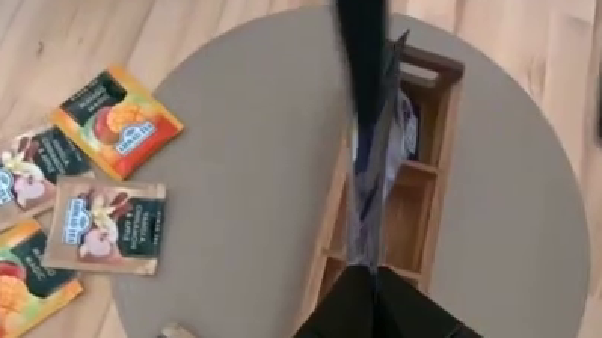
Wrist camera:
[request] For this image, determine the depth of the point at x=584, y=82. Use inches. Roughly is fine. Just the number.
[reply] 18
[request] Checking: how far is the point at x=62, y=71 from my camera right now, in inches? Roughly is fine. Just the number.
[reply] 15
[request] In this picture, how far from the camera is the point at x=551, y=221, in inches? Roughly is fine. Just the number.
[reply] 16
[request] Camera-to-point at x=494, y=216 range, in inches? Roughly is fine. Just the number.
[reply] 15
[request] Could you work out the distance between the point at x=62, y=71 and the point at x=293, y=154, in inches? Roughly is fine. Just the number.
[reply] 7
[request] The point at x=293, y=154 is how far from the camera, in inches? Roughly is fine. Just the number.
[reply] 15
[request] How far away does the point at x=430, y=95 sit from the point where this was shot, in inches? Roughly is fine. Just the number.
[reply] 15
